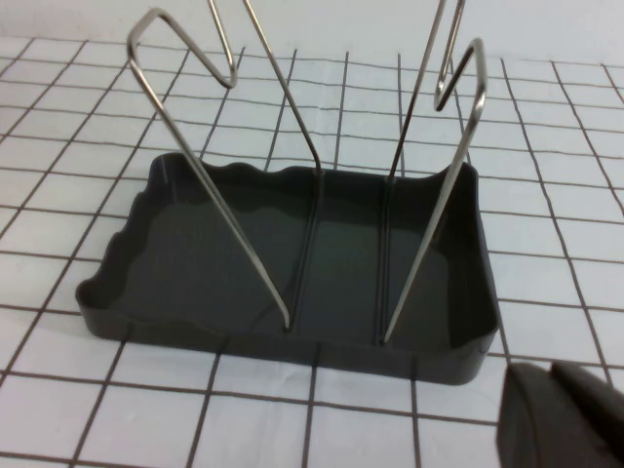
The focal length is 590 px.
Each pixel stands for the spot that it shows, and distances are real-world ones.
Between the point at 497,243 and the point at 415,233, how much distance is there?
0.054 meters

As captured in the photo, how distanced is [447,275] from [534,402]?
25.9 cm

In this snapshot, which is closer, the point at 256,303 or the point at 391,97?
the point at 256,303

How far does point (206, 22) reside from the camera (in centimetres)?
54.4

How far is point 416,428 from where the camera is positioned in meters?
0.282

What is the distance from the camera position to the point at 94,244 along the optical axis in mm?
357

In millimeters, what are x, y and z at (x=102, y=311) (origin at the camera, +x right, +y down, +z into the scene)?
(-102, 32, 293)

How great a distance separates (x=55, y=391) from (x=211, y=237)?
4.96 inches

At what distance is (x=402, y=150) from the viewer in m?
0.452

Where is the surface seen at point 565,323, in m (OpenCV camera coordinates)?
(0.144, 0.043, 0.336)

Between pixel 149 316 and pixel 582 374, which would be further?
pixel 149 316

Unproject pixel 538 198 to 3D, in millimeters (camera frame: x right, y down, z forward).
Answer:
(161, -34, 419)

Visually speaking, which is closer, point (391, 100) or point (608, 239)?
point (608, 239)

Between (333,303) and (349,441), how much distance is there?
3.20 inches

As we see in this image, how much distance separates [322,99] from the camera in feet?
1.631

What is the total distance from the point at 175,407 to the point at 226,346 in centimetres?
3.7

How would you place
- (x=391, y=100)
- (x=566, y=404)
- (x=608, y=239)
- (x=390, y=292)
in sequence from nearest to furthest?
(x=566, y=404), (x=390, y=292), (x=608, y=239), (x=391, y=100)

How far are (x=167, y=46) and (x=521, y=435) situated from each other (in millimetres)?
524

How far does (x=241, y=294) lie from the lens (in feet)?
1.093

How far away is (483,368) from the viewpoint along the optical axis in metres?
0.310

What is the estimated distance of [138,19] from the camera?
0.544 meters

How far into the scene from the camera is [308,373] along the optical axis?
0.983 feet

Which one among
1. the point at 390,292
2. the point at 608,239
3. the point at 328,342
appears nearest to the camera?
the point at 328,342
